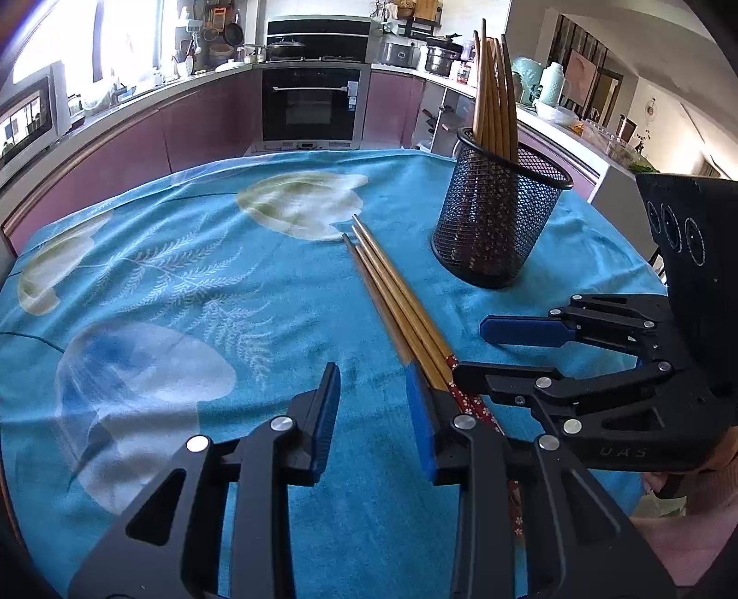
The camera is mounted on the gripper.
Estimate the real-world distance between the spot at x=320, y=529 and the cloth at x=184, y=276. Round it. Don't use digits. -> Eighteen centimetres.
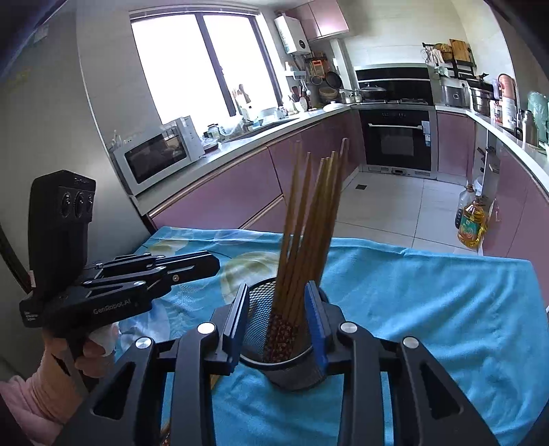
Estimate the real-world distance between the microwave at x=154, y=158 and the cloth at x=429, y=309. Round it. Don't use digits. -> One hundred eight centimetres.
